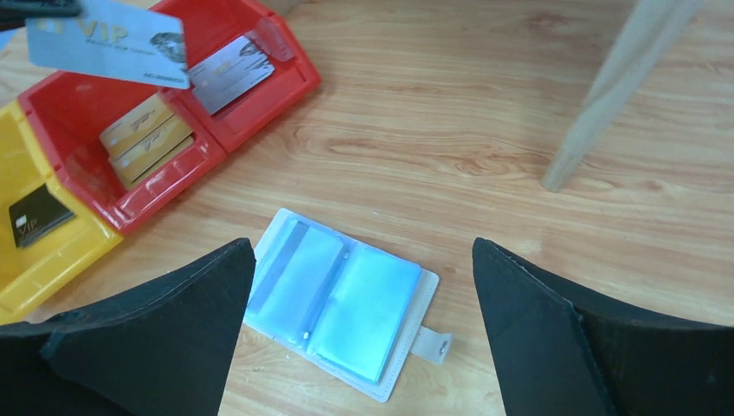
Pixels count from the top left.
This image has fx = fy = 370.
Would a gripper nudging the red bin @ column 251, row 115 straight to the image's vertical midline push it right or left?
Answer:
right
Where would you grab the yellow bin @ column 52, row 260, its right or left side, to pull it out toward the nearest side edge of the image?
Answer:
left
